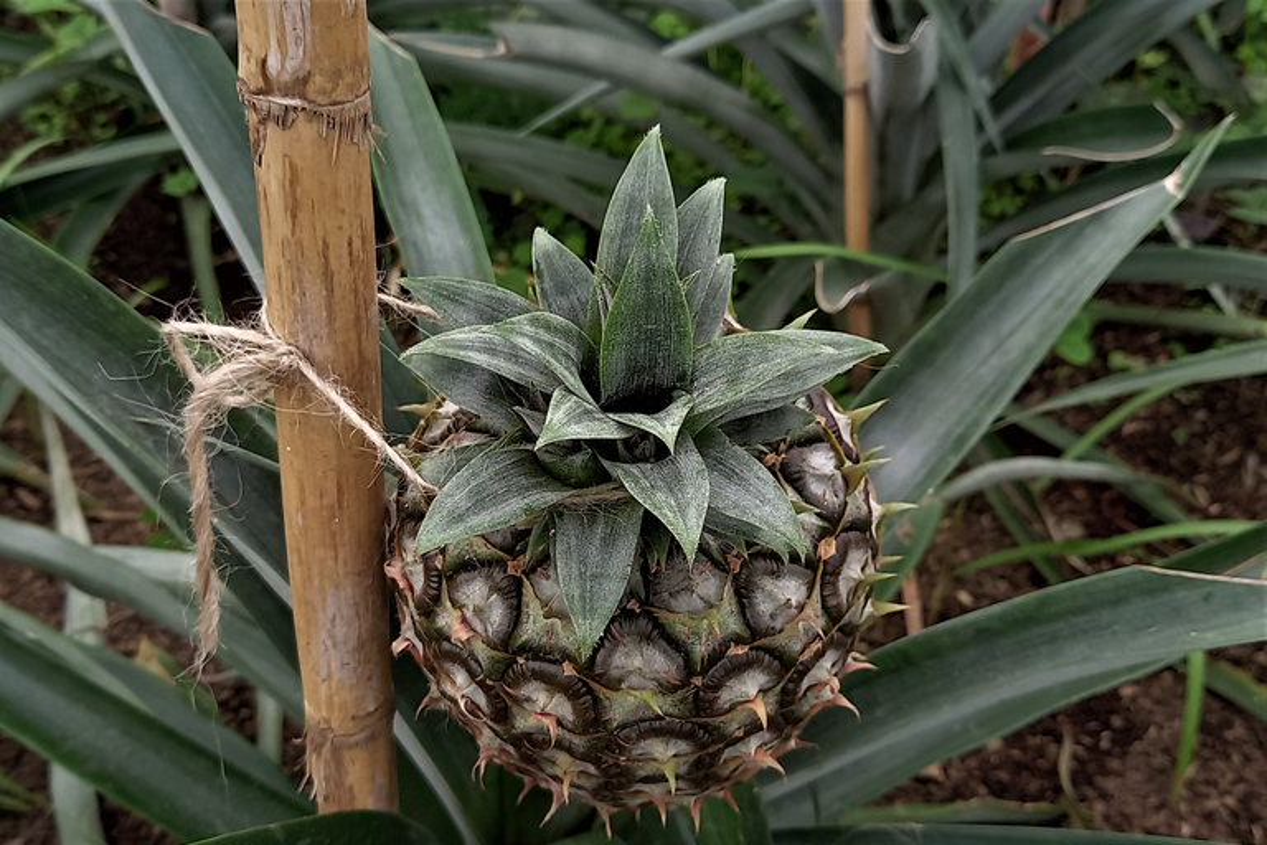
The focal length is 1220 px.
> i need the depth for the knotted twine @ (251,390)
Roughly 25.9 cm from the viewpoint.
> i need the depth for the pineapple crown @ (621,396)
Roughly 28.0 cm from the viewpoint.
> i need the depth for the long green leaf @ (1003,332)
Roughly 37.8 cm from the viewpoint.
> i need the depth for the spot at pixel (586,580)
Roughly 26.5 cm from the viewpoint.
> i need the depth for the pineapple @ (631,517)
Roughly 27.3 cm from the viewpoint.
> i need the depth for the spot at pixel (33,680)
Roughly 29.8 cm from the viewpoint.
